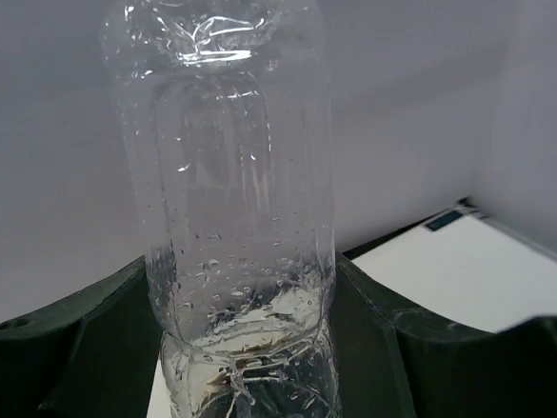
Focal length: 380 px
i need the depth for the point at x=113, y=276 0.109 meters.
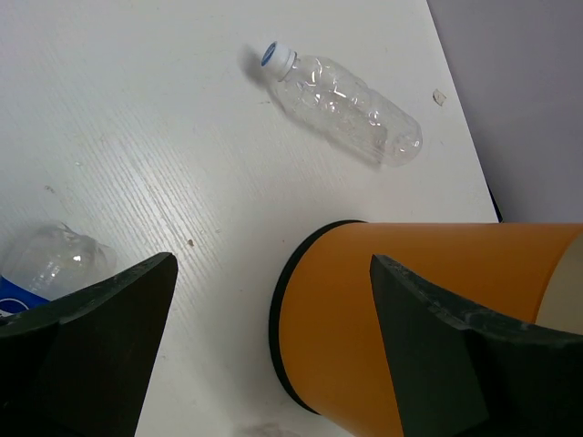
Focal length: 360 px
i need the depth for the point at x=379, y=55 0.470 meters.
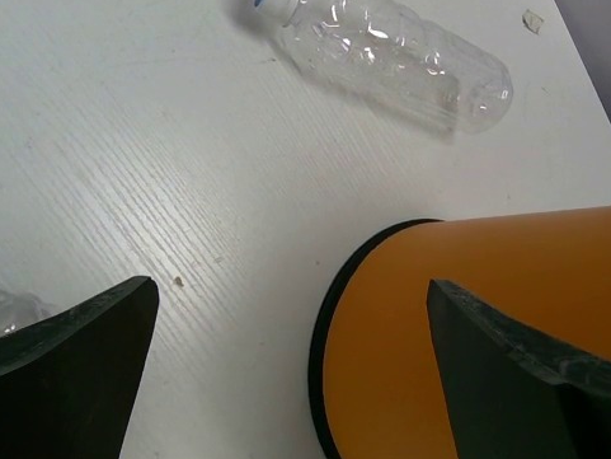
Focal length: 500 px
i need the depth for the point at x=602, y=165 0.543 meters.
